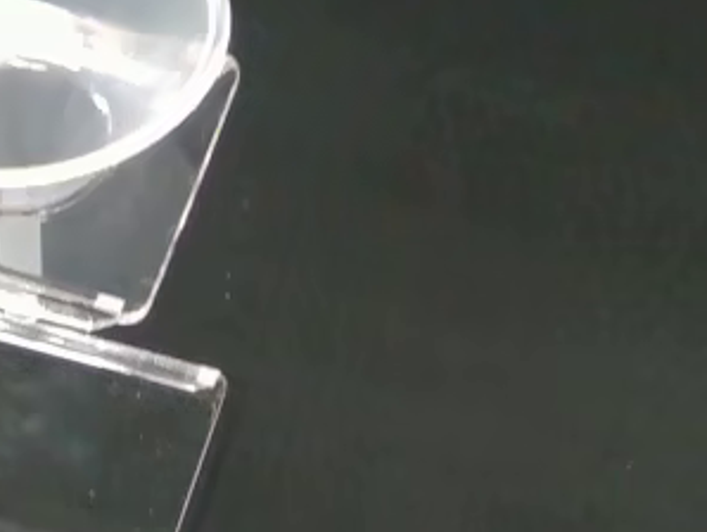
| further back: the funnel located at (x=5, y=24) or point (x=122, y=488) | point (x=122, y=488) |
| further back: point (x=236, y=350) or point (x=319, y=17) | point (x=319, y=17) |
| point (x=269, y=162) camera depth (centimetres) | 54 |
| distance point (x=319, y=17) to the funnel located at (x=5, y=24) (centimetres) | 27 |
